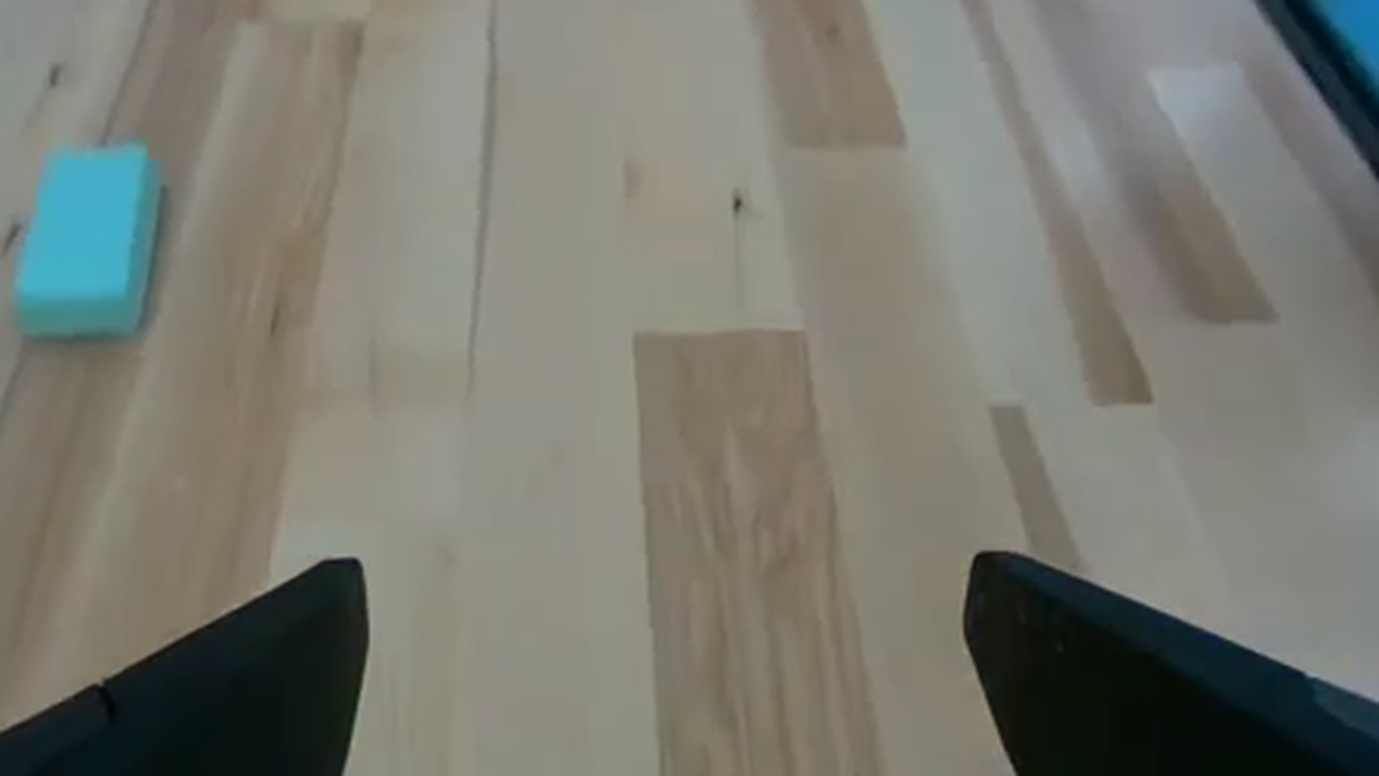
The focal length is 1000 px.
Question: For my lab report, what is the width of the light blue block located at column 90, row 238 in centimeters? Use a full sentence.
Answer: A gripper closing on the light blue block located at column 90, row 238 needs an opening of about 3.2 cm.

